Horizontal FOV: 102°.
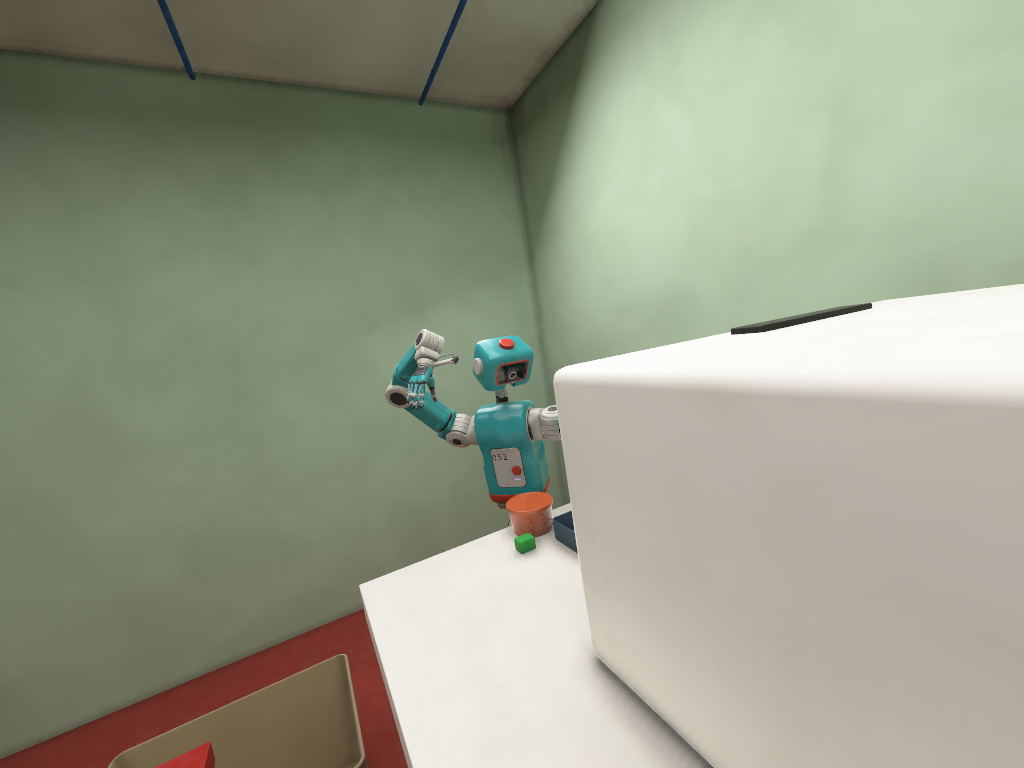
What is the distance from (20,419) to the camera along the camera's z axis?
1.642 m

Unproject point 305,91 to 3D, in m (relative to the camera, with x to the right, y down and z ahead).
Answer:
(-1.021, -1.446, 2.062)

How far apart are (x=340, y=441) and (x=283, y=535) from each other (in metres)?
0.524

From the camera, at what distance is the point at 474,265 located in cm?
250.1

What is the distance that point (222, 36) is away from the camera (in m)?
1.690

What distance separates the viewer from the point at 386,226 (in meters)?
2.260

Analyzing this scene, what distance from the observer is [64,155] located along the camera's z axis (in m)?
1.676

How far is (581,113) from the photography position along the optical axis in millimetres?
2029

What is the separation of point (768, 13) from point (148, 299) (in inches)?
99.60

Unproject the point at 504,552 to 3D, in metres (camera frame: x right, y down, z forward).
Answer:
(-0.017, 0.374, 0.927)

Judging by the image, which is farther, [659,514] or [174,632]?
[174,632]

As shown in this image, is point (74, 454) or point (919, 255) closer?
point (919, 255)

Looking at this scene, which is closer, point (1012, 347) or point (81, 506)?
point (1012, 347)

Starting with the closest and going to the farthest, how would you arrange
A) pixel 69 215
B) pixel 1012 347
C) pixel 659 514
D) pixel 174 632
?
1. pixel 1012 347
2. pixel 659 514
3. pixel 69 215
4. pixel 174 632

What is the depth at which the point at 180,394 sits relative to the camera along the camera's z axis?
6.140 ft

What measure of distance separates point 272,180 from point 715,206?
1985mm

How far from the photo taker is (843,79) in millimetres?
1134

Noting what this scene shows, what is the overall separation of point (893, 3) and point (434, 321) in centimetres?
203.2

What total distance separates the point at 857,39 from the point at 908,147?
325 millimetres

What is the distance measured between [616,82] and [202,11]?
64.31 inches

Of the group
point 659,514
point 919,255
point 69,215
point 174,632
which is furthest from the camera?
point 174,632

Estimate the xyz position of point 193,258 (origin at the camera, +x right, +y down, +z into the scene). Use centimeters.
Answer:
(-143.4, -56.5, 187.8)

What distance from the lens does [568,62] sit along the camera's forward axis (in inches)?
80.36
